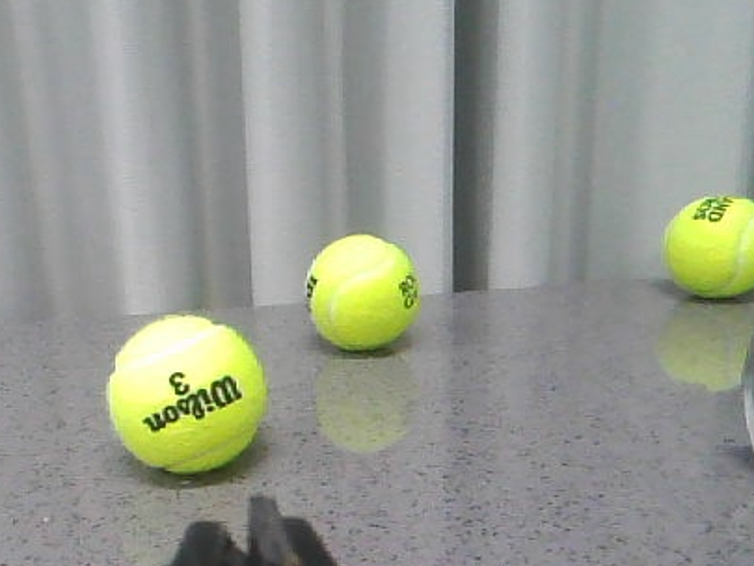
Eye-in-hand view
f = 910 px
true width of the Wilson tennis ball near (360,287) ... 0.063 metres
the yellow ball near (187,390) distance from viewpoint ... 0.368 metres
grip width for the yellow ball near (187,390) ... 0.064 metres
